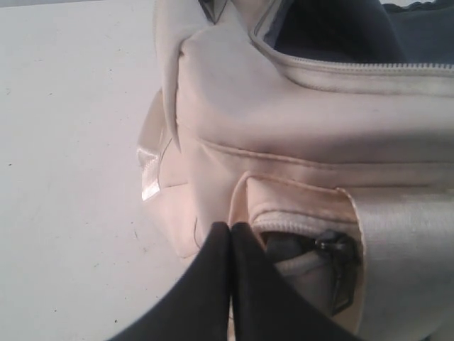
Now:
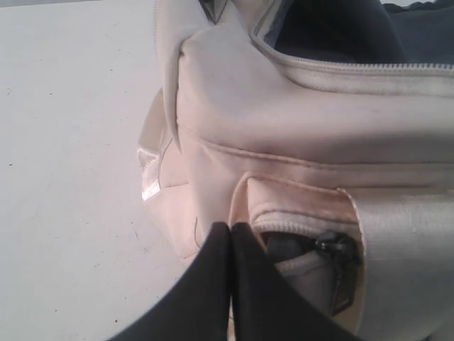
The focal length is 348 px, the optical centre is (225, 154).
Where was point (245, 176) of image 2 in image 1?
[245, 176]
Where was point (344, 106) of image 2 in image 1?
[345, 105]
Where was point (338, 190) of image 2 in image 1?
[337, 189]
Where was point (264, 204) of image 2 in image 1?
[264, 204]
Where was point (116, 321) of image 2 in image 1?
[116, 321]
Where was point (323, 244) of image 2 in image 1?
[323, 244]
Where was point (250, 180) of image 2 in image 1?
[249, 179]
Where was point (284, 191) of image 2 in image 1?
[286, 190]
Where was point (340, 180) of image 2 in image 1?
[342, 179]
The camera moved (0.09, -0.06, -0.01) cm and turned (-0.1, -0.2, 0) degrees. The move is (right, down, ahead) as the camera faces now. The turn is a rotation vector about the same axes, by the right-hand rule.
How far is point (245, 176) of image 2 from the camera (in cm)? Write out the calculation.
Match in image 1: (245, 176)
Lens distortion: small
Corrected for the turn = (245, 176) rotated by (0.1, 0.2, 0) degrees = (246, 175)
Shift in x = 246 − 245 = 1 px, too small to triangulate
Depth by eye ≈ 11.9 cm
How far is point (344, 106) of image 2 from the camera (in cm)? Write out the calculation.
Match in image 1: (345, 105)
Lens distortion: small
Corrected for the turn = (345, 105) rotated by (0.1, 0.2, 0) degrees = (346, 104)
Shift in x = 346 − 344 = 2 px, too small to triangulate
Depth by eye ≈ 11.5 cm
